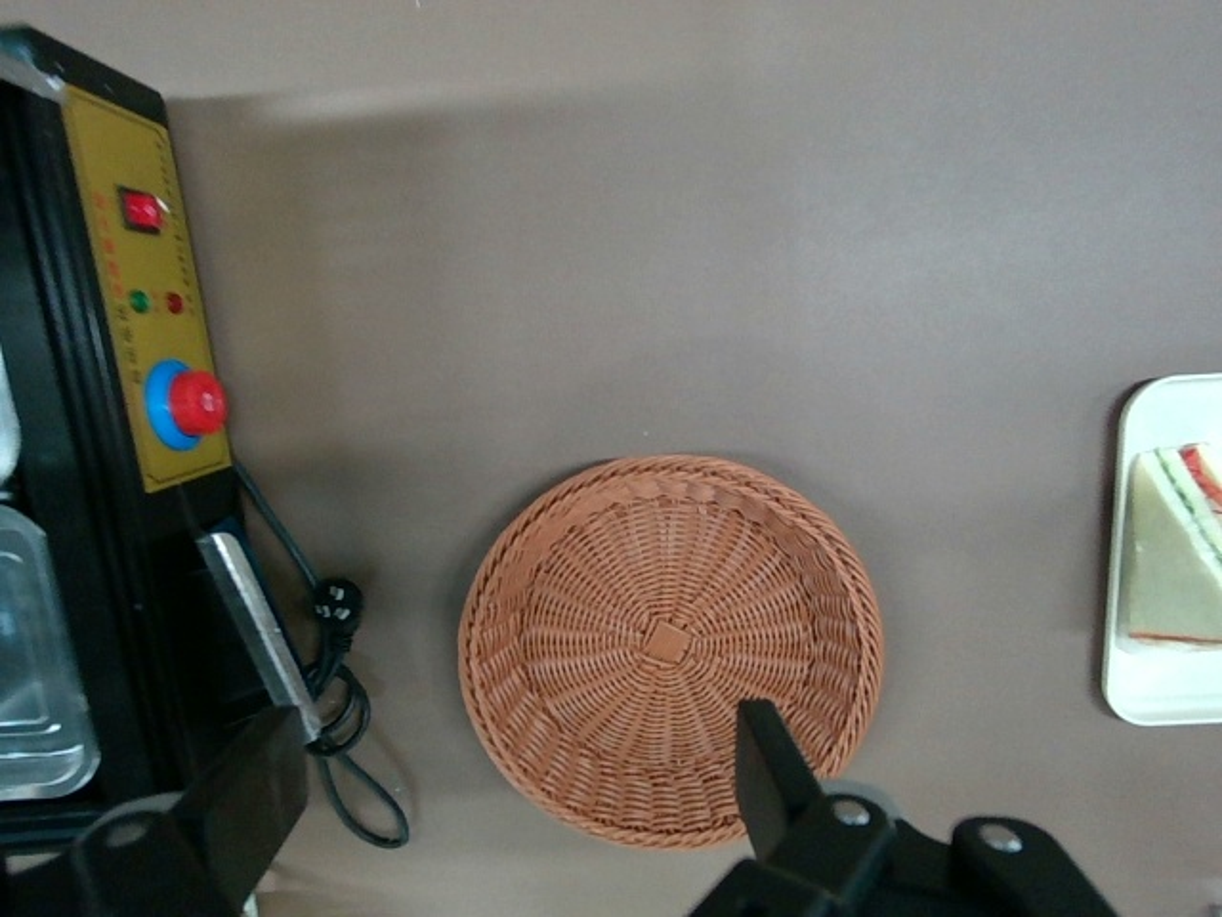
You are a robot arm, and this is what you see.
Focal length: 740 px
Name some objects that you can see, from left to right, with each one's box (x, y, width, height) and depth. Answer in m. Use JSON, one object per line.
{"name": "clear plastic container", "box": [0, 506, 99, 294], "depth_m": 0.471}
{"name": "clear plastic container", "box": [0, 352, 21, 133], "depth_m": 0.413}
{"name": "black yellow control box", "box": [0, 27, 267, 823], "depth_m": 0.422}
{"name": "round wicker basket", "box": [460, 457, 422, 391], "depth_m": 0.549}
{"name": "white rectangular plate", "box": [1104, 374, 118, 352], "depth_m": 0.559}
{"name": "sandwich", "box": [1121, 443, 101, 203], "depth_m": 0.499}

